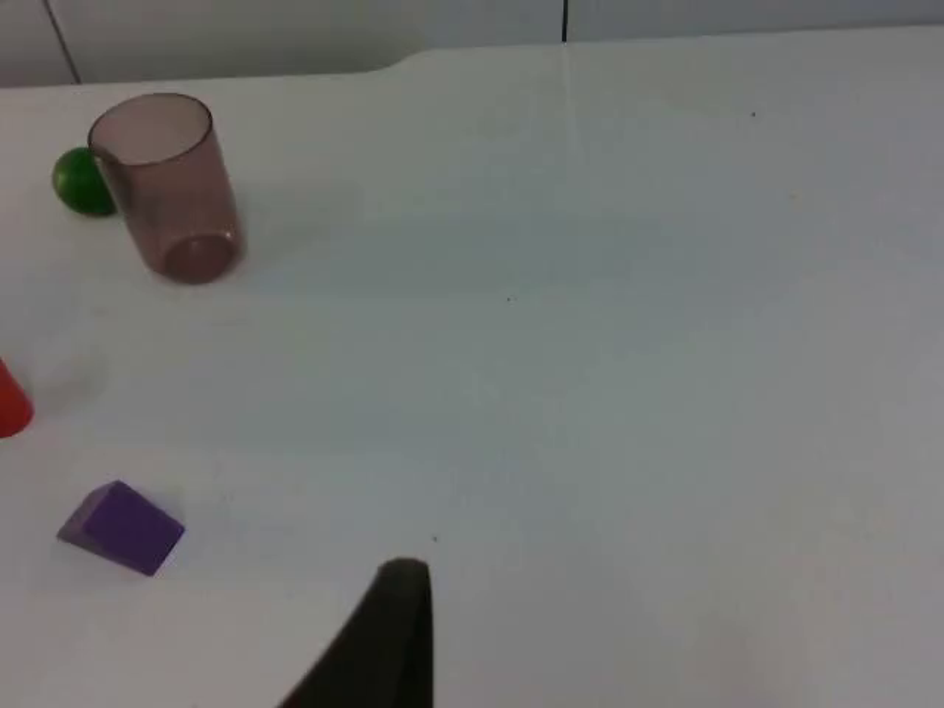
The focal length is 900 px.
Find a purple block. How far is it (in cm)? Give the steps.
Pixel: (115, 524)
Opposite edges: (82, 503), (163, 560)
Span in pixels = √((163 − 82)² + (560 − 503)²) = 99 px
Physical span ≈ 4.7 cm
Distance from the camera = focal length × physical span ÷ span in pixels = 900 × 4.7 ÷ 99 = 42.7 cm
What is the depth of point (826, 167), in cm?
62.2
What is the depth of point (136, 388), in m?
0.513
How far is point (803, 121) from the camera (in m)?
0.657
